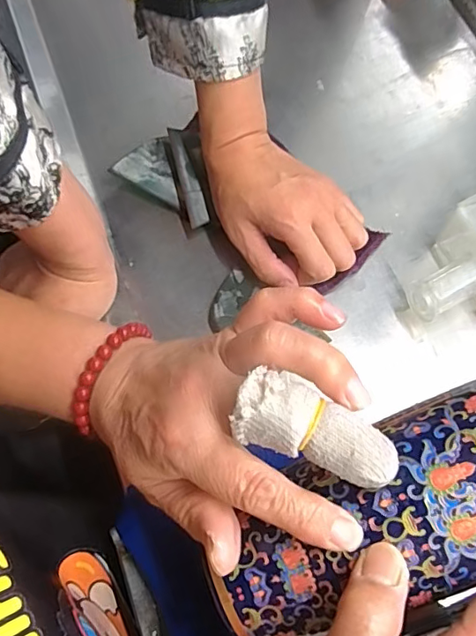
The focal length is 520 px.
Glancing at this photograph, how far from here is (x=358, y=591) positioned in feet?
0.590

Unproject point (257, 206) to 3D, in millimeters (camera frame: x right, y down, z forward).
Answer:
(15, -73, 369)

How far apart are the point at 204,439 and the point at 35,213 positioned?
0.165 m

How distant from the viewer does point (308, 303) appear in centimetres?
21.9

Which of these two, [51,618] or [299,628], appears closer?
[299,628]

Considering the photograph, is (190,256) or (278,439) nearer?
(278,439)

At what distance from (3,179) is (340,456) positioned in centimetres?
21.1

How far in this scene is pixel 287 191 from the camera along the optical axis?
36.7cm

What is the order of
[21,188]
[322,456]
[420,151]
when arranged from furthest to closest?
[420,151], [21,188], [322,456]

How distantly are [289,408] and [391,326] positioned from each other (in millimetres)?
228

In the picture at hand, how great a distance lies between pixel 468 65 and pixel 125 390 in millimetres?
451

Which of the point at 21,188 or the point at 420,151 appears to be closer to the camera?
the point at 21,188

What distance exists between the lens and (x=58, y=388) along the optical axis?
26.7 centimetres

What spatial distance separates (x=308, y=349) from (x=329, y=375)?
0.012 metres

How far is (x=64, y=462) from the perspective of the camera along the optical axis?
472 mm

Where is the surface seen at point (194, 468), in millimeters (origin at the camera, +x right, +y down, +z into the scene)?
(-17, 61, 201)

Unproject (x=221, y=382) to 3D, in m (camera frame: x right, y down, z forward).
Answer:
(-0.006, 0.028, 0.211)

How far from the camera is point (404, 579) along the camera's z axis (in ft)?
0.604

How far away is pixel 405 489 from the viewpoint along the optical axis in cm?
20.0

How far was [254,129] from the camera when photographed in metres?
0.387

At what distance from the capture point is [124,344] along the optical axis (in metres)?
0.269

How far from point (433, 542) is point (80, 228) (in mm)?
268

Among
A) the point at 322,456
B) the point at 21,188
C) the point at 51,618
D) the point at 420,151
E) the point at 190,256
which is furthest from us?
the point at 420,151
